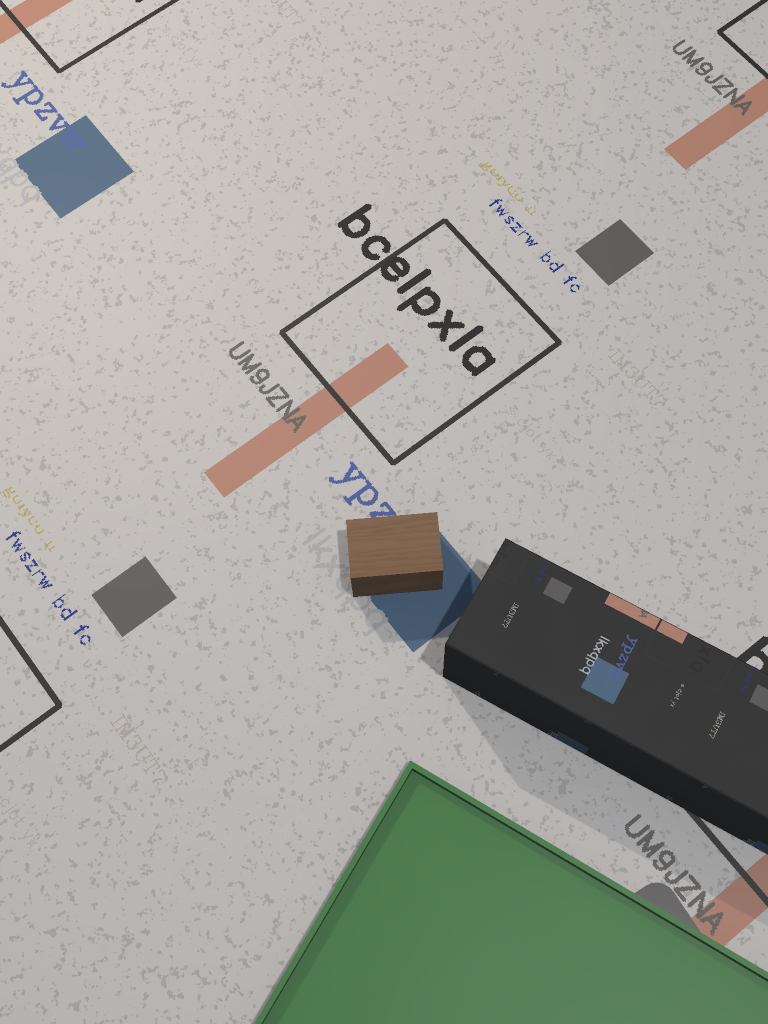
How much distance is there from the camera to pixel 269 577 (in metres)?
0.77

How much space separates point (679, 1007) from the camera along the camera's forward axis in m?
0.68

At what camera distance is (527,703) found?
695 millimetres

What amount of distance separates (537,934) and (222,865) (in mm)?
166

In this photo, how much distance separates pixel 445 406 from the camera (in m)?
0.80

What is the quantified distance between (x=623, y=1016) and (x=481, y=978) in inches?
2.85

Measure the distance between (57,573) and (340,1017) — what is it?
0.29m

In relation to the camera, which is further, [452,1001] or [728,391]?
[728,391]

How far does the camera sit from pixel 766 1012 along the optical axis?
67.5 centimetres

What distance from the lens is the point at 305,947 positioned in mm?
684

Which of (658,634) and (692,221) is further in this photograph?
(692,221)

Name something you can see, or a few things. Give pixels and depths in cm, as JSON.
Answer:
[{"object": "block", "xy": [395, 554], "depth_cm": 73.3}]

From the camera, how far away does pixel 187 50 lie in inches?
35.38

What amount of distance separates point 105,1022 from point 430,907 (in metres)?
0.17

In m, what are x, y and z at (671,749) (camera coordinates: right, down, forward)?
(0.139, 0.115, 0.657)

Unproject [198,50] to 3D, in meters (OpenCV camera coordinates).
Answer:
(-0.123, -0.306, 0.899)

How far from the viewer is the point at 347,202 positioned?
2.800 feet

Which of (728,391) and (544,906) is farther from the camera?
(728,391)
